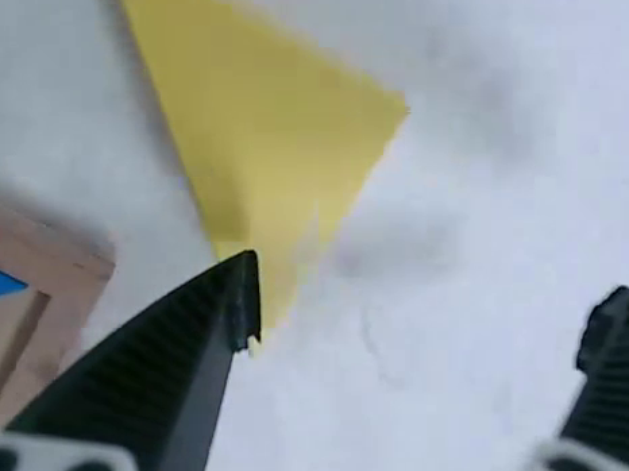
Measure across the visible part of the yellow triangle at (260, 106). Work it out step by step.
Real span ≈ 4.2 cm
Endpoints: (173, 140), (357, 70)
Span in the image = √((357 − 173)² + (140 − 70)²) = 197 px
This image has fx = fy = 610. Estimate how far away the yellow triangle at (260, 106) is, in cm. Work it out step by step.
Depth = focal length × real span ÷ span in the image = 610 × 4.2 ÷ 197 = 13.0 cm
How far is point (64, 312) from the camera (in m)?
0.137
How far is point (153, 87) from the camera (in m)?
0.128
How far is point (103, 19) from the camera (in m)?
0.123
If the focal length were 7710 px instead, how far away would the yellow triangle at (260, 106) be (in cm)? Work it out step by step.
Depth = focal length × real span ÷ span in the image = 7710 × 4.2 ÷ 197 = 164.4 cm
